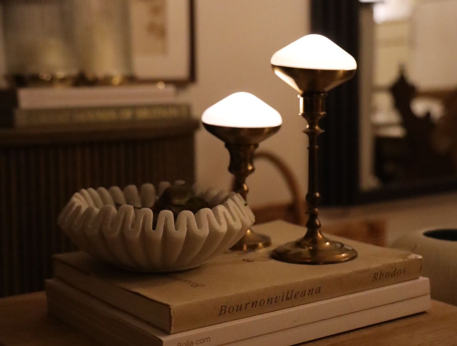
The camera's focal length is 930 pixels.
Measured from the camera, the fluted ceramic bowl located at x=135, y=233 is 0.891m away.
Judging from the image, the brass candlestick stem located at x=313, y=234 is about 0.184m long.
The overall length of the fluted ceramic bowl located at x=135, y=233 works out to 0.186m.
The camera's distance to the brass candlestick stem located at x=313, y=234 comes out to 1.024m.
